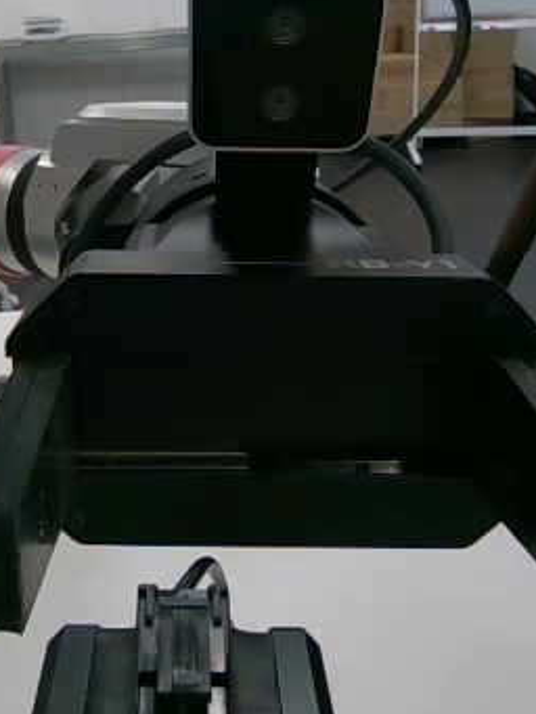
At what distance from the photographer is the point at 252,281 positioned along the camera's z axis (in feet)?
0.562

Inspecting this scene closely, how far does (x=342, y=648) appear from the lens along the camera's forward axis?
58.7 cm

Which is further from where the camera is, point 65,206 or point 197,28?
point 65,206

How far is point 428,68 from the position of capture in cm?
487.7

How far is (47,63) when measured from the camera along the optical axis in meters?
4.642

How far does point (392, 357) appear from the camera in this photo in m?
0.180

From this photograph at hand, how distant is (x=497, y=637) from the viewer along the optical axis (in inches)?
23.48

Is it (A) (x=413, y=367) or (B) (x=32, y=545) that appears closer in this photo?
(B) (x=32, y=545)

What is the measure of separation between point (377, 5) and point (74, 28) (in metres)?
4.826

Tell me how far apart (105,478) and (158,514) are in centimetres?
1.4

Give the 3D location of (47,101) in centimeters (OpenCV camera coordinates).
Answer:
(-133.4, -154.6, 475.9)

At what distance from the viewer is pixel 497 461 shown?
0.588ft

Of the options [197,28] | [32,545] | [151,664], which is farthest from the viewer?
[197,28]

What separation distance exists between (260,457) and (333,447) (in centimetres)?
1.6

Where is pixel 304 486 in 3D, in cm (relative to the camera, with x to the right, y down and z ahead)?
(0.8, 2.8, 18.5)

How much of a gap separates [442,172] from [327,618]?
4326 mm

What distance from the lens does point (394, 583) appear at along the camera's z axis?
2.111 ft

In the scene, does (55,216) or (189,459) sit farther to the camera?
(55,216)

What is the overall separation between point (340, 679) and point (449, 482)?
416mm

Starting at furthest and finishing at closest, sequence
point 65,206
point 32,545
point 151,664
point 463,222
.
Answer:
point 463,222
point 65,206
point 32,545
point 151,664

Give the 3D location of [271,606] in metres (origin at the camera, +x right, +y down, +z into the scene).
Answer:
(0.001, 0.178, 0.623)

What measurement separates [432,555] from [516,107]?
5146 mm

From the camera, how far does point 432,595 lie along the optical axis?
2.076ft
